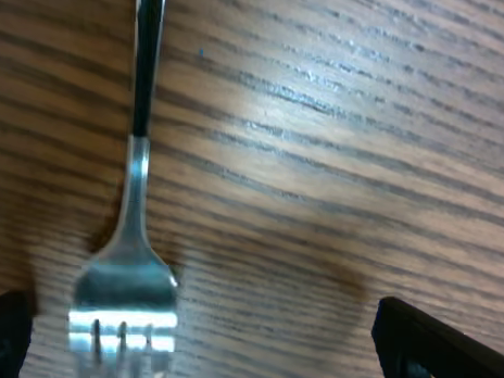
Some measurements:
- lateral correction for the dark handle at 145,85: Left 0.013 m.
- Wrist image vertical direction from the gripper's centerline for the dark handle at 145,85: Up.
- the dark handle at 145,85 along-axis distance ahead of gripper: 0.014 m.
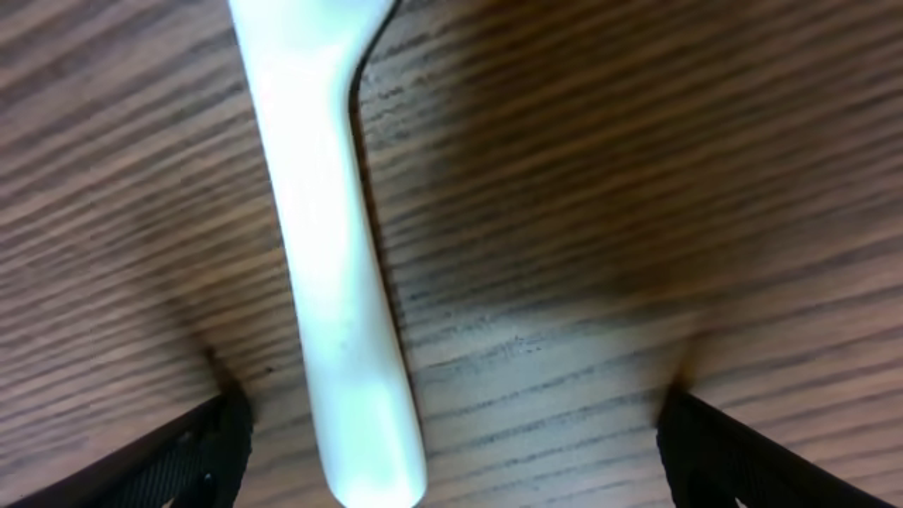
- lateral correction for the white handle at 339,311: Left 0.018 m.
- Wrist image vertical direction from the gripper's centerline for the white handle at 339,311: Up.
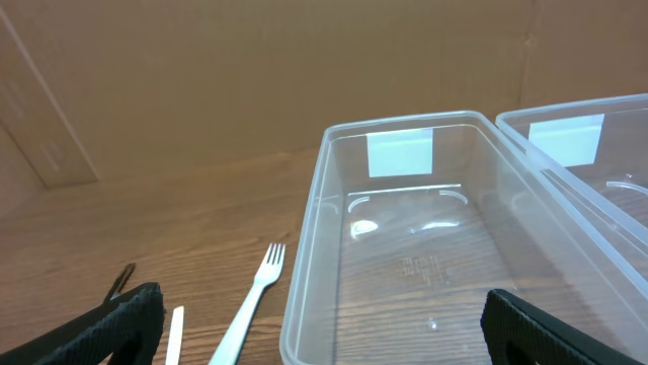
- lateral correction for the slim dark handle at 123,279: Left 0.231 m.
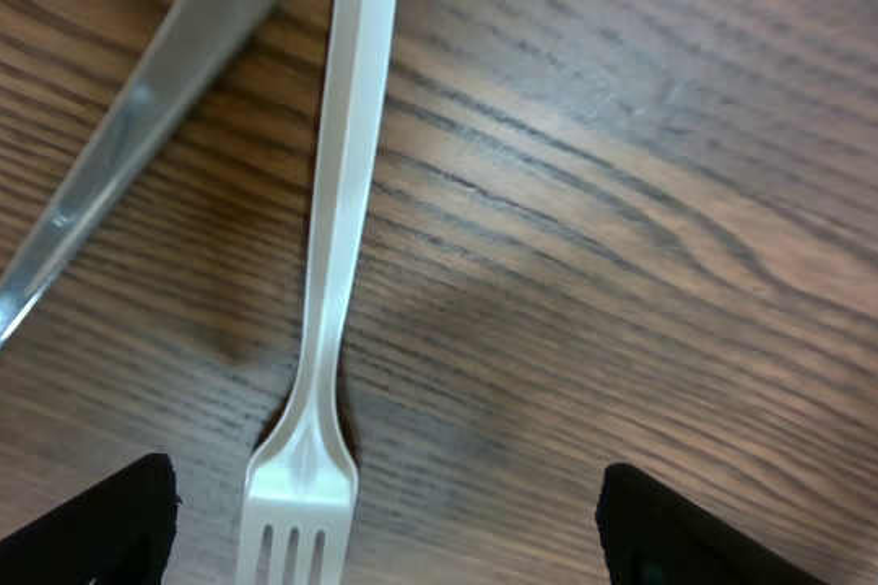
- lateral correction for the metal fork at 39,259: Left 0.071 m.
